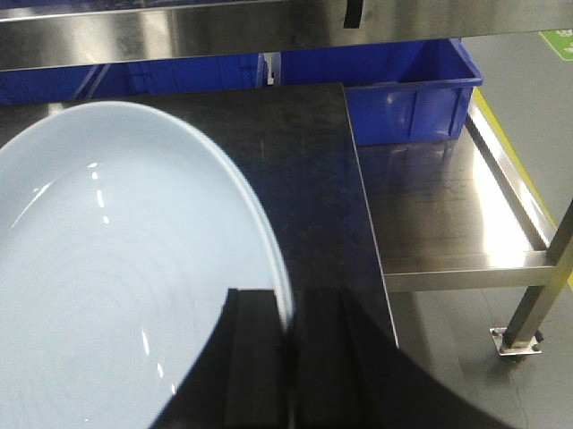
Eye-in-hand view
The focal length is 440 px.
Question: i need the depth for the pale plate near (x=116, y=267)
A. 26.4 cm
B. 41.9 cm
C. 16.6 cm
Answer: C

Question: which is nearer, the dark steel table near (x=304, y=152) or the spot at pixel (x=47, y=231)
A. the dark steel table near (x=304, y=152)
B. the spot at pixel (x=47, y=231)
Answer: B

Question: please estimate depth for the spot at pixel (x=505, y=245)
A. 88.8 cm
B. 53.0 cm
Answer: A

